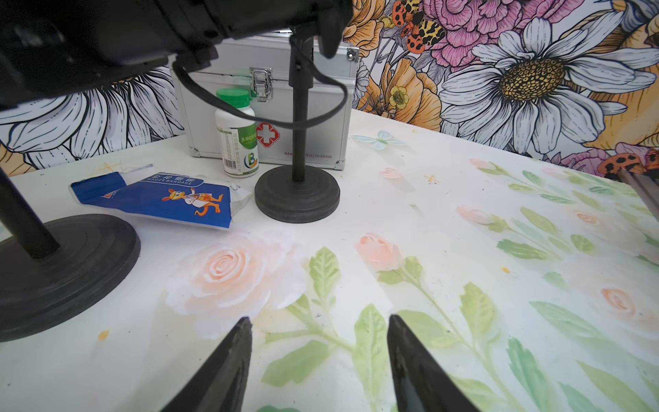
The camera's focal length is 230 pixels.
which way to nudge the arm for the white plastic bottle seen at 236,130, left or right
left
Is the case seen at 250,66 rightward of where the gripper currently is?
no
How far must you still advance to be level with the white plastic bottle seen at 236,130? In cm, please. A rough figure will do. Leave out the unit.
25
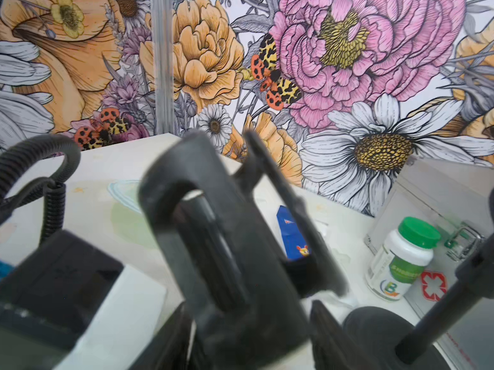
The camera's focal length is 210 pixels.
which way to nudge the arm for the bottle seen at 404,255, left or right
right
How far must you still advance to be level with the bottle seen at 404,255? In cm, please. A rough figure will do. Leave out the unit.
14
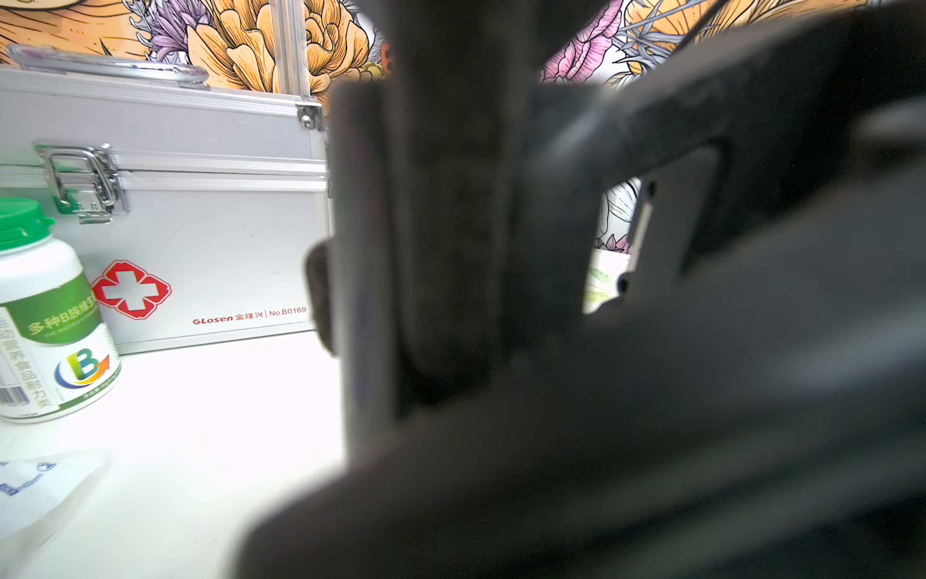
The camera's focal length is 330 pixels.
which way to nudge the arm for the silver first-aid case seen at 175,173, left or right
left
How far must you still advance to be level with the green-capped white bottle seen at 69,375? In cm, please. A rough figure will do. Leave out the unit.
8
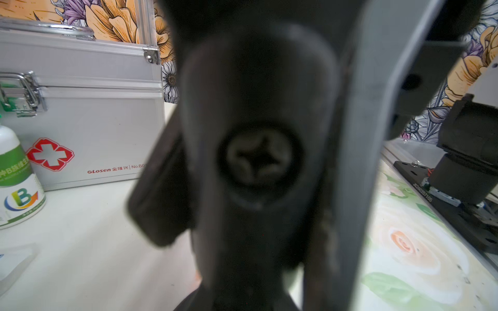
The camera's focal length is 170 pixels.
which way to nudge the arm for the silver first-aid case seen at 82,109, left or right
left
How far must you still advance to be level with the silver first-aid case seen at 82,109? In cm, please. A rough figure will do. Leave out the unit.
13
